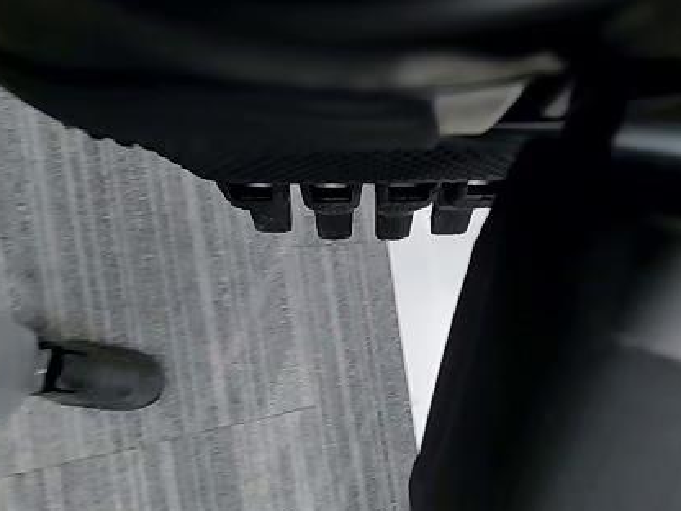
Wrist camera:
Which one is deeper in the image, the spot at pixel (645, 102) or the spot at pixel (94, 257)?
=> Probably the spot at pixel (94, 257).
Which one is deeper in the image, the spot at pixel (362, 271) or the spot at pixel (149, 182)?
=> Probably the spot at pixel (362, 271).
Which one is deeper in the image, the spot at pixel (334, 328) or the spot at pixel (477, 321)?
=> Probably the spot at pixel (334, 328).
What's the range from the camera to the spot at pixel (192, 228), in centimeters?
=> Close to 60.4 centimetres.
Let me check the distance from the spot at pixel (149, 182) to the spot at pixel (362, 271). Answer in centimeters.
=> Roughly 30.3 centimetres in a straight line.
